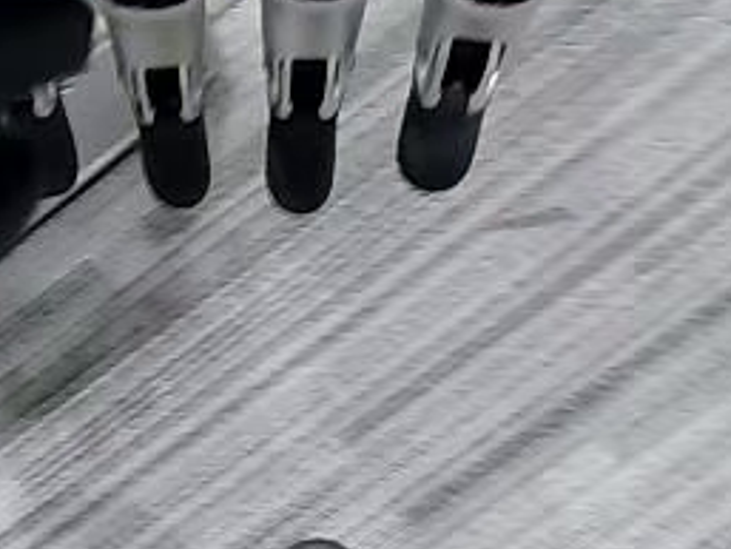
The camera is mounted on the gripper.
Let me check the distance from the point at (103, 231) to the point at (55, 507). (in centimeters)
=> About 20.0 cm
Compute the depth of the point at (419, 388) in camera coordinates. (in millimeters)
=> About 589 mm
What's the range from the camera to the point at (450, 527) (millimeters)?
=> About 564 mm
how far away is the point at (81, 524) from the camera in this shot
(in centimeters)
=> About 58.0 cm
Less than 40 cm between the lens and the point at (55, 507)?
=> No
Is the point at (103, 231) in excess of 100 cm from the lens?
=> No
